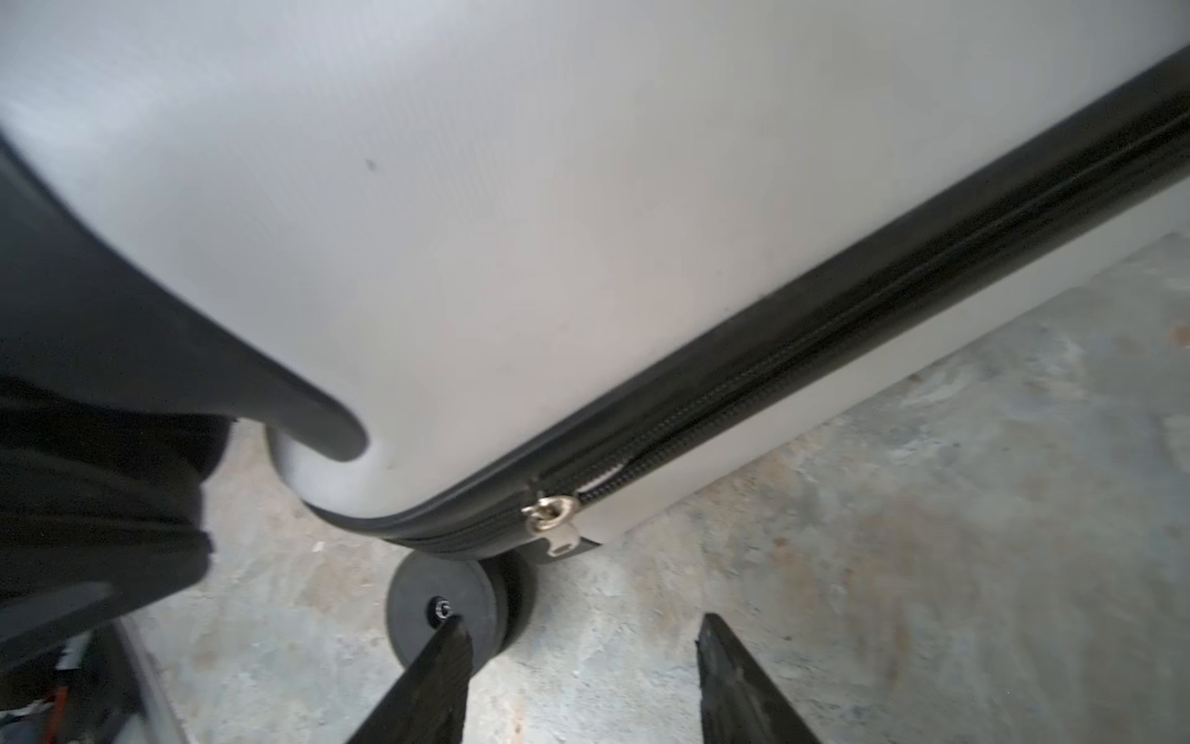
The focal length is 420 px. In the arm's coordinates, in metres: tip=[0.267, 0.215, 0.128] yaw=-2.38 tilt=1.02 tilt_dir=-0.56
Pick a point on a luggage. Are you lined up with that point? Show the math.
Luggage: at (539, 249)
Spot straight below the gripper: (663, 643)
Error right in the picture: about 0.019 m (measured in the arm's xy plane; from this camera angle, the point appears left of the landing spot)
Error up in the picture: about 0.048 m
Picture right, in the arm's axes = (cos(yaw), sin(yaw)) = (cos(-2.38), sin(-2.38)) = (-0.724, -0.690)
Picture up, in the arm's axes = (-sin(yaw), cos(yaw)) = (0.690, -0.724)
Move = error right * picture right + error up * picture up = 0.019 * (-0.724, -0.690) + 0.048 * (0.690, -0.724) = (0.019, -0.048) m
Target = tip + move = (0.267, 0.215) + (0.019, -0.048) = (0.286, 0.167) m
Distance to move = sqrt(0.019^2 + (-0.048)^2) = 0.052 m
Lined up (within 0.02 m)? 0.052 >= 0.02, so no
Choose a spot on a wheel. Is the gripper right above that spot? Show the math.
Wheel: at (481, 590)
Spot straight below the gripper: (663, 643)
Error right in the picture: about -0.068 m
Error up in the picture: about 0.019 m
Picture right, in the arm's axes = (cos(yaw), sin(yaw)) = (cos(-2.38), sin(-2.38)) = (-0.724, -0.690)
Picture up, in the arm's axes = (-sin(yaw), cos(yaw)) = (0.690, -0.724)
Move = error right * picture right + error up * picture up = -0.068 * (-0.724, -0.690) + 0.019 * (0.690, -0.724) = (0.062, 0.033) m
Target = tip + move = (0.267, 0.215) + (0.062, 0.033) = (0.329, 0.248) m
Distance to move = sqrt(0.062^2 + 0.033^2) = 0.070 m
Lined up (within 0.02 m)? 0.070 >= 0.02, so no
